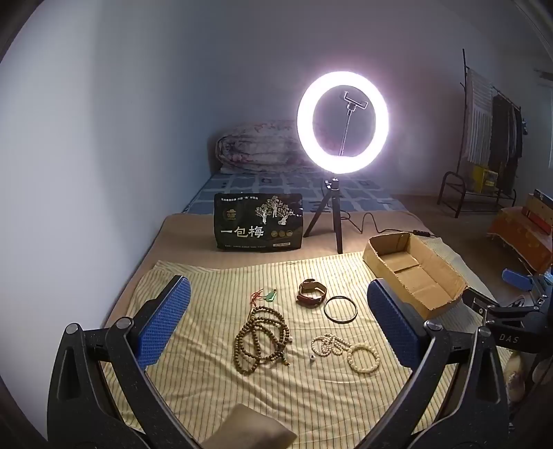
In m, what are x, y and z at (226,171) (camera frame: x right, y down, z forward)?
(-0.316, -0.292, 1.280)

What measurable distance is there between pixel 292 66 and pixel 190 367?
5.758 feet

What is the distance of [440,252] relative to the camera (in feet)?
1.721

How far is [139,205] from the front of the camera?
51.3 centimetres

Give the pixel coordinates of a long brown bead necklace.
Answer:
(261, 337)

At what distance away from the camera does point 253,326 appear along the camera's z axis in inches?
13.72

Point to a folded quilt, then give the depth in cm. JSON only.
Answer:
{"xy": [255, 145], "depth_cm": 123.0}

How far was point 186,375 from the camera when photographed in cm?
24.9

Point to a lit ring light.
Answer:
(341, 123)

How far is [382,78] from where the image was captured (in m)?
1.397

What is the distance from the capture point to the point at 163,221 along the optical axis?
66.3 centimetres

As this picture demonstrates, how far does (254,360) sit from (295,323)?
0.107 meters

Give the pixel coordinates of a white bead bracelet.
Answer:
[363,359]

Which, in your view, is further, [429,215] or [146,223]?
[429,215]

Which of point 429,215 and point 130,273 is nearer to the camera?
point 130,273

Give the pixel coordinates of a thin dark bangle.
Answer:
(340, 309)

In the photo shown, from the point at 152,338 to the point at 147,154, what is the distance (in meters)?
0.629

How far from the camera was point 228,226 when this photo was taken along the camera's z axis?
546mm

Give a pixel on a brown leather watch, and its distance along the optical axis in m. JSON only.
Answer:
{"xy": [311, 294], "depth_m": 0.432}

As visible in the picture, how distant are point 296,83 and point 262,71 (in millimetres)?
276

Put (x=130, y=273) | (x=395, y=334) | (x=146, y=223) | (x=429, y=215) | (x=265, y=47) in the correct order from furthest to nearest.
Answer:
(x=429, y=215) > (x=265, y=47) > (x=146, y=223) > (x=130, y=273) > (x=395, y=334)

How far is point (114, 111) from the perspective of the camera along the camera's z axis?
34.5 centimetres

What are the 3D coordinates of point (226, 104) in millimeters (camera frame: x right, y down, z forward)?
(-374, -843, 1392)
